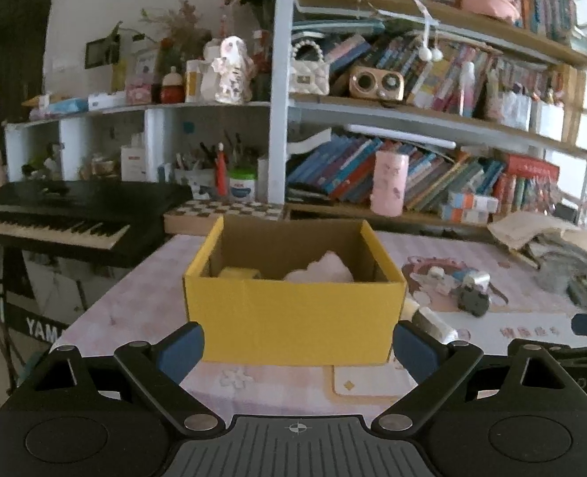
If I'm looking through this camera, how far away is the spot at (x=546, y=147)? (in cm) No need to be exact. Just the number.
84
What's the range from the camera to the spot at (x=284, y=217)? (in cm) No need to be exact. Just the number.
76
The spot at (x=248, y=379) or the spot at (x=22, y=145), which one's closer?
spot at (x=248, y=379)
how far the spot at (x=248, y=379) from the spot at (x=416, y=306)
(in cm) No need to be exact. Just the number.
27
In terms of distance from the camera, does the spot at (x=432, y=402) exceed the spot at (x=416, y=306)? (yes/no)
no
From the spot at (x=284, y=217), how far is the spot at (x=240, y=168)? (in cm) No need to be exact. Just the number.
32
